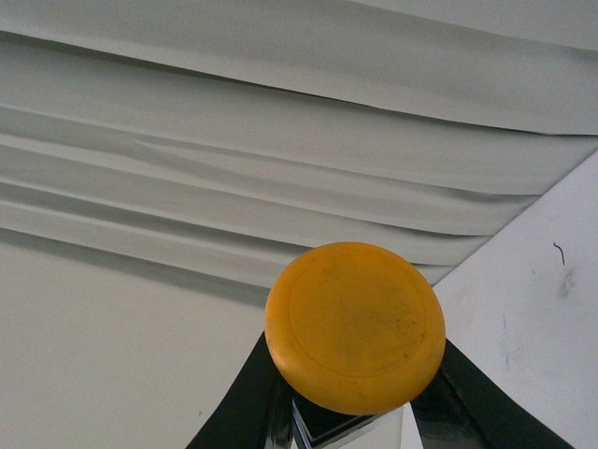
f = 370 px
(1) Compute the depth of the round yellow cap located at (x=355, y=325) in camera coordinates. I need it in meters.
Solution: 0.071 meters.
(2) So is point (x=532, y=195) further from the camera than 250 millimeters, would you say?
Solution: yes
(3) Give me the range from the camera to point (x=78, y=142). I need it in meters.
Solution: It's 0.487 meters away.
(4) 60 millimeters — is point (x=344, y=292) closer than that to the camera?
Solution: no
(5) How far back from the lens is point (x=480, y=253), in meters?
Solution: Maybe 0.595 meters.
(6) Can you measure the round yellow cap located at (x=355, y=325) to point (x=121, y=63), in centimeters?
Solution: That's roughly 38.5 centimeters.
